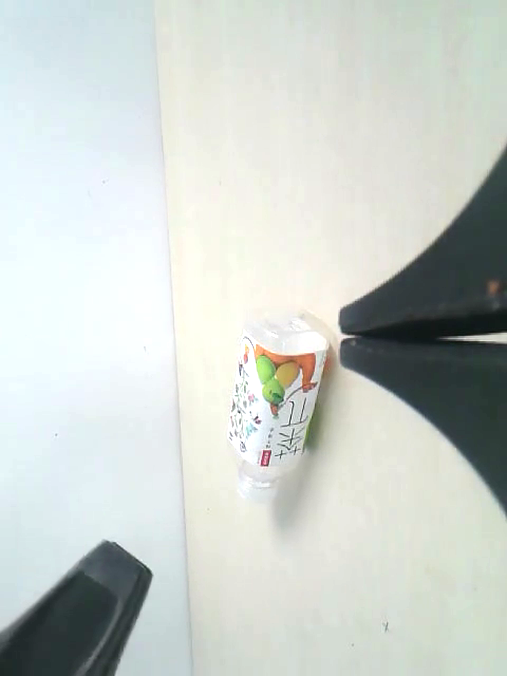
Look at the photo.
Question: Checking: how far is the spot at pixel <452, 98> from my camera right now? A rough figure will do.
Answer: 322 mm

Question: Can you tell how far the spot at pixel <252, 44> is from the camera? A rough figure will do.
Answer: 480 mm

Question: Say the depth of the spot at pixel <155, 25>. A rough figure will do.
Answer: 633 mm

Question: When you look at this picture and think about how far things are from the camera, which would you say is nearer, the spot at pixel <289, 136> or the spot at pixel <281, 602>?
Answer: the spot at pixel <289, 136>

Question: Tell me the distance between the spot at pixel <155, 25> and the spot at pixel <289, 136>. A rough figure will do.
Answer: 308 mm

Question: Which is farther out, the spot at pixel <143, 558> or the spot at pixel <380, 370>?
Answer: the spot at pixel <143, 558>

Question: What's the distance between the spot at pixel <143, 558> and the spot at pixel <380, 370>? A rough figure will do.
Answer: 682 mm

